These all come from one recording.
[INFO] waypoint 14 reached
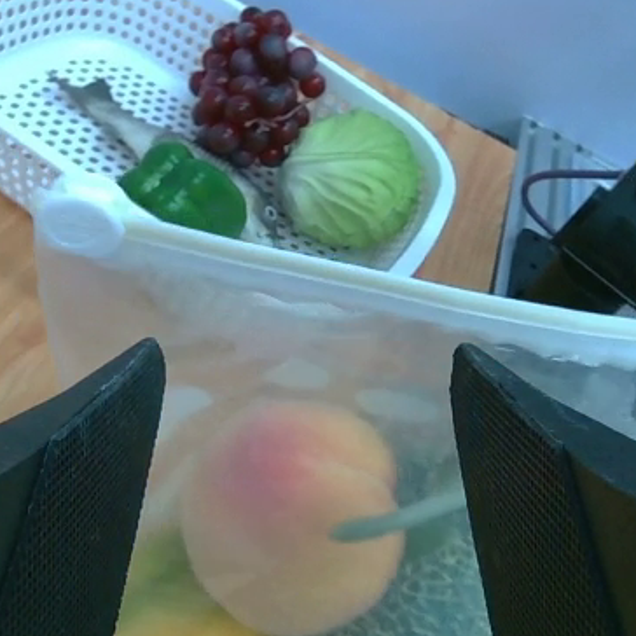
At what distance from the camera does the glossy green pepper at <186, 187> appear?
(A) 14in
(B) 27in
A
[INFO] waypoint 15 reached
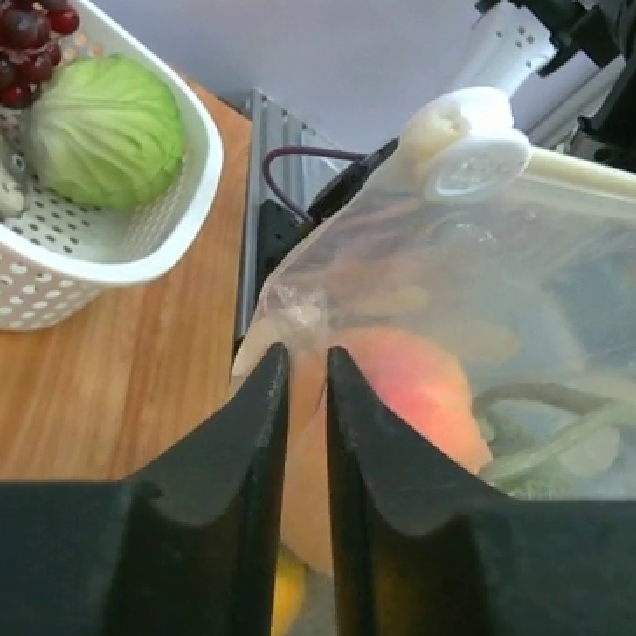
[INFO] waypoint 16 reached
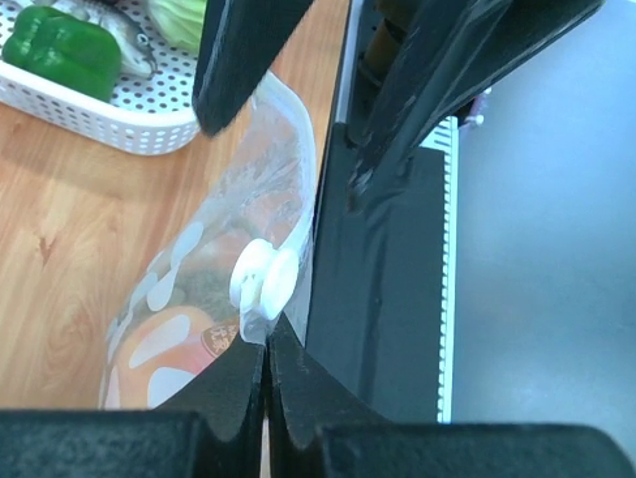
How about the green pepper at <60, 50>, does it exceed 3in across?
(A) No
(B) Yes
A
